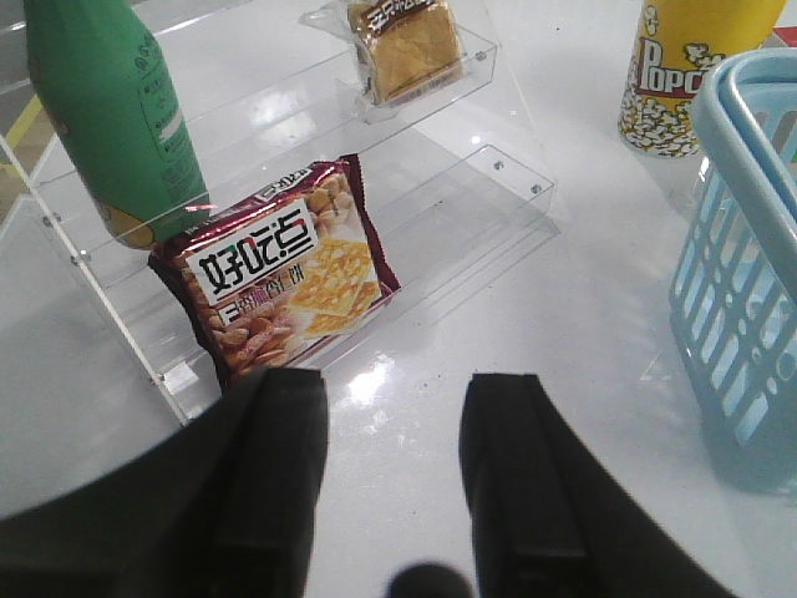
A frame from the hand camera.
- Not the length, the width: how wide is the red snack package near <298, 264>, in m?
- 0.137m
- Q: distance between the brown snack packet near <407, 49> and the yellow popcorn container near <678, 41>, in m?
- 0.229m
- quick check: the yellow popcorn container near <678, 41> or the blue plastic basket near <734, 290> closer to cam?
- the blue plastic basket
